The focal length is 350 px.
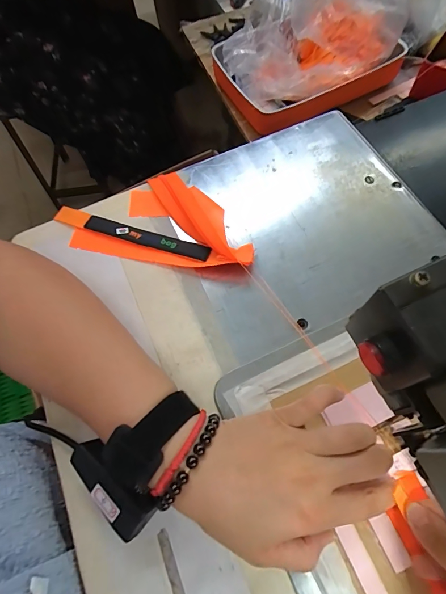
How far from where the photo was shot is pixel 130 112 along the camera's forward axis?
3.037ft

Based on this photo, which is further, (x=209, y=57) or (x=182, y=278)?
(x=209, y=57)

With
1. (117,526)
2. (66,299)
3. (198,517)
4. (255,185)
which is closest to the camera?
(198,517)

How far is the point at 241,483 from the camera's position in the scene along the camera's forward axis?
0.742 ft

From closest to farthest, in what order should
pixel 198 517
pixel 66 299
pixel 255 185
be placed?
pixel 198 517
pixel 66 299
pixel 255 185

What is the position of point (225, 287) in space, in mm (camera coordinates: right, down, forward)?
(3, -10, 345)

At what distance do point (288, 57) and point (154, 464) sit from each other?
0.570 metres

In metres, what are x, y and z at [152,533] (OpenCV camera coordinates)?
(-0.052, 0.175, 0.273)

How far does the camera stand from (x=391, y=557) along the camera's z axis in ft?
0.850

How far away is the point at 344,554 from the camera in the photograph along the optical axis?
261 mm

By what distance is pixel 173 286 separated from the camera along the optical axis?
34.7cm

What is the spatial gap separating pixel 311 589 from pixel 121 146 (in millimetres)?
1066

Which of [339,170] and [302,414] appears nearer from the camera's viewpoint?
[302,414]

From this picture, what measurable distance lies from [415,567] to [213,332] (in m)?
0.218

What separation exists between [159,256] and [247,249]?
3.47 inches

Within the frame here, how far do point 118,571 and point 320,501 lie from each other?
0.156 metres

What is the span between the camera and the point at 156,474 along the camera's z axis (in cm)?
22.5

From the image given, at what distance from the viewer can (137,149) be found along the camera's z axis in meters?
1.024

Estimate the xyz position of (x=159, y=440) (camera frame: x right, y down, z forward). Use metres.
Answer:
(-0.040, 0.089, 0.226)

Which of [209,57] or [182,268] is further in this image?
[209,57]

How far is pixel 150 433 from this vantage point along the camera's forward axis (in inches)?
8.93

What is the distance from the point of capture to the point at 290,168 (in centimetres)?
39.9
